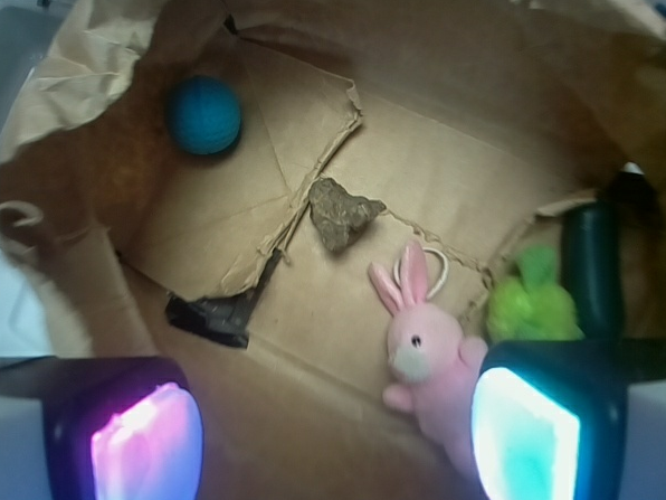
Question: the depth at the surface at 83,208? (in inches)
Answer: 5 inches

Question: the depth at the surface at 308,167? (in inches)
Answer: 8 inches

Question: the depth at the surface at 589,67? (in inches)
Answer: 6 inches

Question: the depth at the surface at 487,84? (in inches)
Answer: 8 inches

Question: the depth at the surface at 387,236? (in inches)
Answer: 8 inches

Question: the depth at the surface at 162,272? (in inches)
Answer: 8 inches

